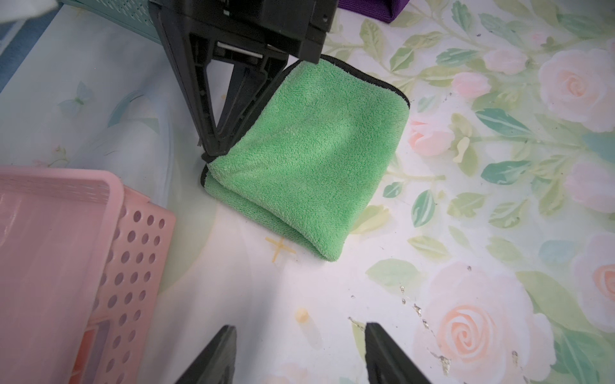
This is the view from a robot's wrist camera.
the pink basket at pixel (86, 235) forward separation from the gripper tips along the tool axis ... 11.9 cm.
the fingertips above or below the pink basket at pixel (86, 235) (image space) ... Below.
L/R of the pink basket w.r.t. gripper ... Left.
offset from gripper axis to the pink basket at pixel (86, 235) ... Left 22.2 cm / down 4.3 cm.
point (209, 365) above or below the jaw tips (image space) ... Below.
